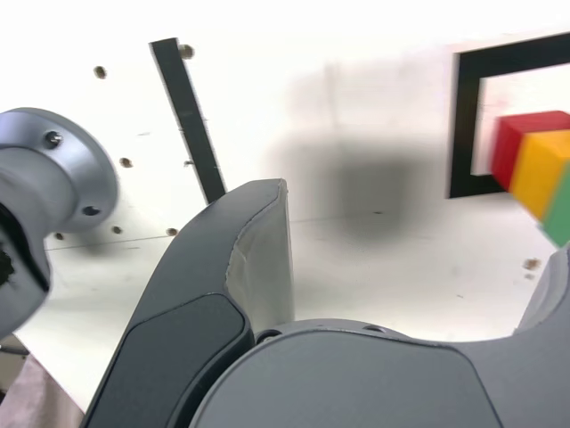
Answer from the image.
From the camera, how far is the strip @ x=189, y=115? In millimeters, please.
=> 249 mm.
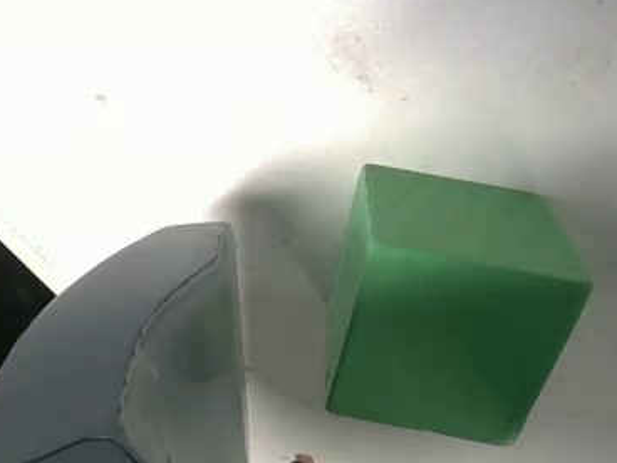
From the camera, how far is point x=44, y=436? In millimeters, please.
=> 71 mm.
